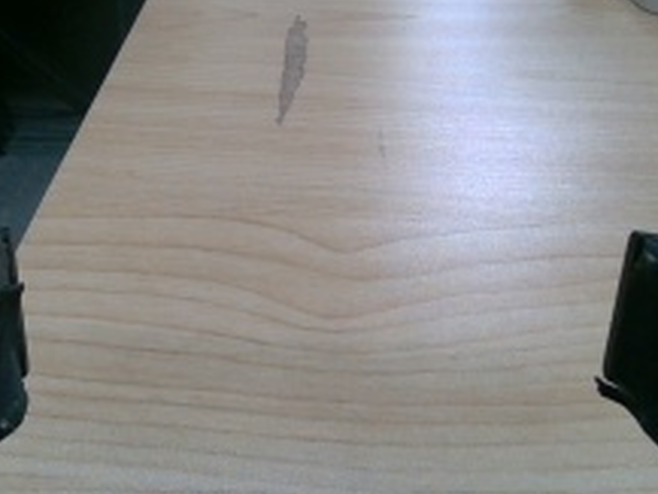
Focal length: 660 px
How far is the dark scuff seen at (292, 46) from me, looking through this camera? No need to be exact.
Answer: Roughly 28 cm.
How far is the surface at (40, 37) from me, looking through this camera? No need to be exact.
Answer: Roughly 117 cm.
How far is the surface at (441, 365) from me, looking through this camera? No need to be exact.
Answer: Roughly 16 cm.
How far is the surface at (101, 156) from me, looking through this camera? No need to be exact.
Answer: Roughly 21 cm.
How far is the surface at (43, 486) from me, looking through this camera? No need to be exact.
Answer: Roughly 13 cm.
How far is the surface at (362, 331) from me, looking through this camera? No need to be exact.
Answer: Roughly 16 cm.
